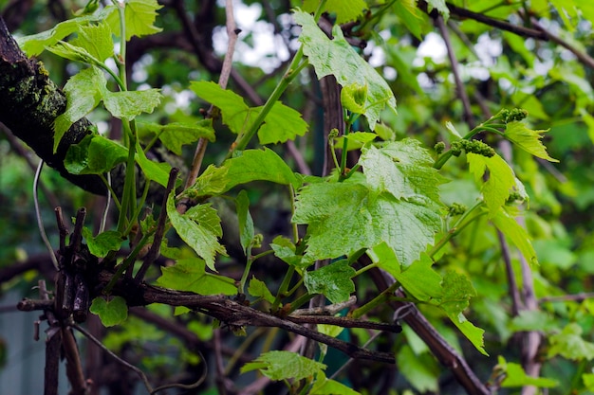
**Question:** How distant is the green grape leaf at (362, 222) from the thin wire at (40, 219)?
**Answer:** Straight line: 28.8 cm.

**Question:** So how far away from us is the sunlit leaf at (344, 65) in this picture?
**Answer:** It's about 65.9 cm away.

**Question:** If I'm looking through this camera, how far away is the green grape leaf at (362, 222)?
**Answer:** 62.4 cm from the camera.

**Question:** How far back from the lens is the thin wire at (40, 219)?
**Answer:** I'd estimate 75.2 cm.

**Question:** Measure the point at (372, 214) to the sunlit leaf at (344, 65), straight line.
**Answer:** ~11.4 cm

**Question:** Distance between the point at (399, 202) and the point at (118, 103) please
**Answer:** approx 20.6 cm

**Question:** Give me the range from the camera to the point at (372, 214).
**Answer:** I'd estimate 62.5 cm.

